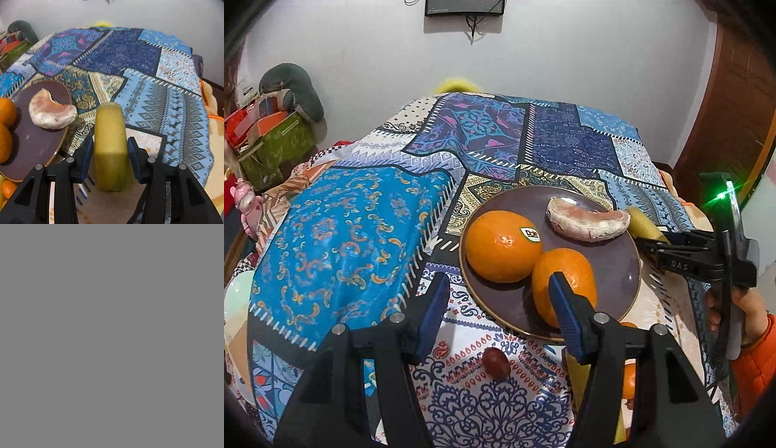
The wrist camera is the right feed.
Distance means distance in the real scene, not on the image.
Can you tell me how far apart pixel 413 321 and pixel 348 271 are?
0.13 meters

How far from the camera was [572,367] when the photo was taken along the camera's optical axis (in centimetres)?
12.8

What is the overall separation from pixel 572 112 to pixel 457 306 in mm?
522

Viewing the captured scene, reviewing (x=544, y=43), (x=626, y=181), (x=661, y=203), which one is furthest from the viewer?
(x=544, y=43)

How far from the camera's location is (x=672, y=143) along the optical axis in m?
1.49

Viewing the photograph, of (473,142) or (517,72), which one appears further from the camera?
(517,72)

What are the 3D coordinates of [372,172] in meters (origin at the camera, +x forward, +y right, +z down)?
(0.247, -0.176, -0.069)

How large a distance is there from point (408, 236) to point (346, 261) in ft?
0.23

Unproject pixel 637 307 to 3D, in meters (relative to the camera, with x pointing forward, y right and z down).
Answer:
(0.178, 0.146, 0.089)

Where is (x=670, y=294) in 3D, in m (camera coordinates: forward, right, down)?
(0.187, 0.209, 0.087)

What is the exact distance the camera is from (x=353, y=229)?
0.18 meters

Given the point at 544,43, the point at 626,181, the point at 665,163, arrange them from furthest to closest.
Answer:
1. the point at 665,163
2. the point at 544,43
3. the point at 626,181

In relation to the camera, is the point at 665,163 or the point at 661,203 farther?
the point at 665,163

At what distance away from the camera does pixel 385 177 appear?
0.24m

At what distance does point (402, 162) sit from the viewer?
0.888 feet

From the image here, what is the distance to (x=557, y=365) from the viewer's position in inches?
5.61

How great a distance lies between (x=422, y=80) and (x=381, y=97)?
0.27m

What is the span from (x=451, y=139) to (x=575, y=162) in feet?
0.76

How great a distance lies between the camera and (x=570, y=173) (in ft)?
1.17

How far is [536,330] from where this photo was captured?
15.1 centimetres

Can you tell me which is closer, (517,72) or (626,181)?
(626,181)

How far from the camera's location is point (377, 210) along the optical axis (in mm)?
206

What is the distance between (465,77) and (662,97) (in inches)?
60.35
